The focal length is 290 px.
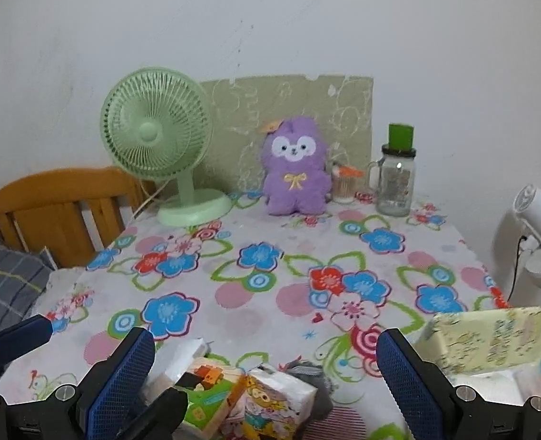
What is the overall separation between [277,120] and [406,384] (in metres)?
0.64

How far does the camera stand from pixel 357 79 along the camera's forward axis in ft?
1.92

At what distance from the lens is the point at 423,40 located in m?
0.51

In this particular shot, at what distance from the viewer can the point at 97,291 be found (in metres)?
0.40

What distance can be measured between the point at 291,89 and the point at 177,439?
2.149 ft

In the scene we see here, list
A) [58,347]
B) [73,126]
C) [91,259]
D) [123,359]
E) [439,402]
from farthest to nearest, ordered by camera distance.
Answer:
[91,259] > [73,126] > [58,347] > [123,359] > [439,402]

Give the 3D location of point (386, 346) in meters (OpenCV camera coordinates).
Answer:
(0.045, 0.048, 0.099)

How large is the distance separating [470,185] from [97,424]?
2.765 feet

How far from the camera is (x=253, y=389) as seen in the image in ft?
0.62

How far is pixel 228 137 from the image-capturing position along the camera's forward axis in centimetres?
67.6

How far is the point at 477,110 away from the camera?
0.56 m

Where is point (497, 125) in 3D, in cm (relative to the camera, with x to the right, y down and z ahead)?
(58.6, -26.3, 56.2)

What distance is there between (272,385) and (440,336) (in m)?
0.13

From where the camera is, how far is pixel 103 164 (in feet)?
2.36

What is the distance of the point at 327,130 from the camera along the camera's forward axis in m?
0.65

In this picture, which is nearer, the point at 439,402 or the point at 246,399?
the point at 439,402

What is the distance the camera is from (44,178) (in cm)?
72.6

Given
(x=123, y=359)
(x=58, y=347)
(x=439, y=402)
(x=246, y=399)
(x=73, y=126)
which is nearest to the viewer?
(x=439, y=402)

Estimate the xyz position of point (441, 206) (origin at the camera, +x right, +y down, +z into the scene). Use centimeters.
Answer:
(45.2, -4.6, 68.2)

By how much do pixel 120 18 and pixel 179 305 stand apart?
70.4 cm

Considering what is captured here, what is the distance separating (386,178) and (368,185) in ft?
0.48

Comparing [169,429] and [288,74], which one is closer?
[169,429]

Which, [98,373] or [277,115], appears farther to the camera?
[277,115]
